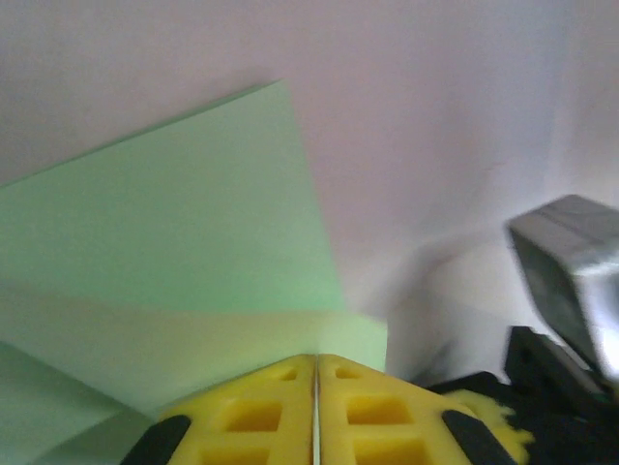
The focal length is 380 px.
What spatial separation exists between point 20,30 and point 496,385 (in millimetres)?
169

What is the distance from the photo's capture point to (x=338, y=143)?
0.354 ft

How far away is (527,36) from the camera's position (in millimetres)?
176

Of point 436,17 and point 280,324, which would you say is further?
point 436,17

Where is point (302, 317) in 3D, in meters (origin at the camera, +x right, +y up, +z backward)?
(-0.002, -0.025, -0.112)

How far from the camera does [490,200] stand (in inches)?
7.23

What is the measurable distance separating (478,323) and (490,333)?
2.3cm

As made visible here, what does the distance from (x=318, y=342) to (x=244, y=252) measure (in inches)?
1.68

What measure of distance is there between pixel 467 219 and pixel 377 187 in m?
0.07

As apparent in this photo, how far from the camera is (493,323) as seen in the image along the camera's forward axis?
0.22 metres

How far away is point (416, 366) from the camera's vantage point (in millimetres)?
166

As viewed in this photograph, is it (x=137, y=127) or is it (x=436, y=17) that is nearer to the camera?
(x=137, y=127)

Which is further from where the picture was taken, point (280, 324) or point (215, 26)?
point (280, 324)

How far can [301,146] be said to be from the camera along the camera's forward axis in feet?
0.33

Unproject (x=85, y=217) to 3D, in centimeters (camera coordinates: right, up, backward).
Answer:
(-4.1, 0.3, -6.9)

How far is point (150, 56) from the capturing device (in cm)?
7.1

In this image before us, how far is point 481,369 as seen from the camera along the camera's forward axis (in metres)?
0.22
